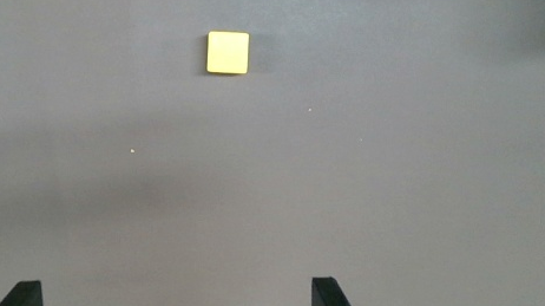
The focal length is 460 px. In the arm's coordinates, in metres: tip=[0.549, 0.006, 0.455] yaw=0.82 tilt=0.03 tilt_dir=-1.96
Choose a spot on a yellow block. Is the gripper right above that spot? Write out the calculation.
Yellow block: at (227, 45)
Going straight down, the gripper lands at: (206, 122)
Gap right in the image ≈ 0.028 m
Gap up in the image ≈ 0.101 m
Image right, in the arm's axes = (cos(yaw), sin(yaw)) = (cos(0.82), sin(0.82)) = (0.682, 0.731)
Image up, in the arm's axes = (-sin(yaw), cos(yaw)) = (-0.731, 0.682)
Move = gap right · image right + gap up · image up = 0.028 · (0.682, 0.731) + 0.101 · (-0.731, 0.682) = (-0.055, 0.089) m
New position = tip + move = (0.549, 0.006) + (-0.055, 0.089) = (0.494, 0.095) m
Length of the move = √((-0.055)² + 0.089²) = 0.105 m
Lined up (within 0.02 m)? 0.105 ≥ 0.02, so no
